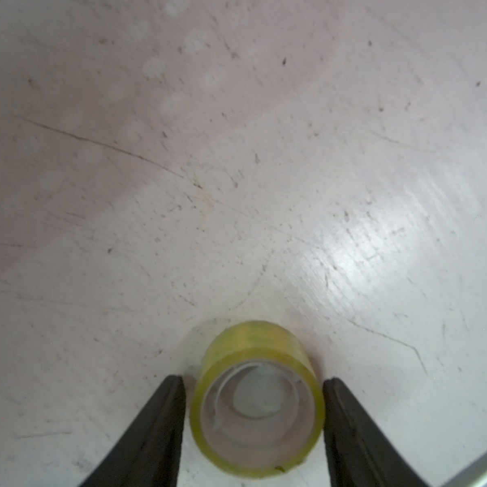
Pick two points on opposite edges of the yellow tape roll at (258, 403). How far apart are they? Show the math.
Actual size ≈ 4.1 cm
Opposite edges: (196, 384), (324, 417)
Size in pixels = √((324 - 196)² + (417 - 384)²) = 132 px
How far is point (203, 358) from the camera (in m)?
0.096
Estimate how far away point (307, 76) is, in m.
0.087
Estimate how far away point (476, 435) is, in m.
0.107
